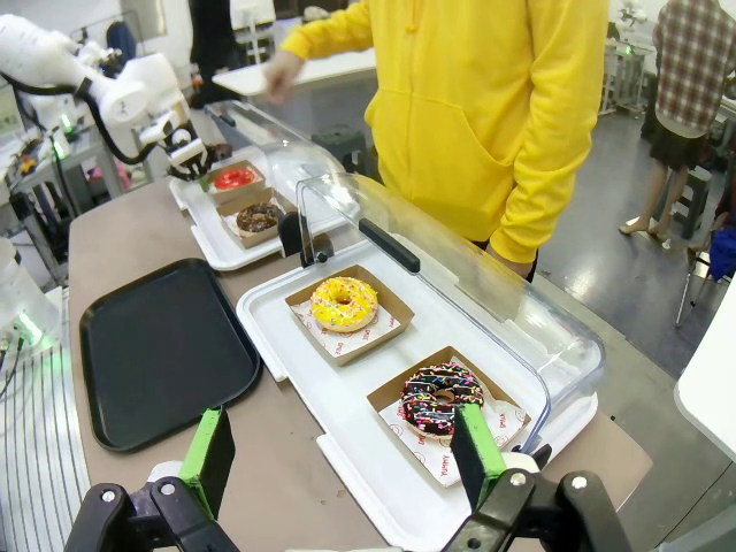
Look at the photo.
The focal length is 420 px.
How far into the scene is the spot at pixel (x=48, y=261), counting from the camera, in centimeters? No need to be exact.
Roughly 166 centimeters
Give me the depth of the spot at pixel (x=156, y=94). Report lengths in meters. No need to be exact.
Roughly 0.72 meters
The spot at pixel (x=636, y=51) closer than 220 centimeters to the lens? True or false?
False
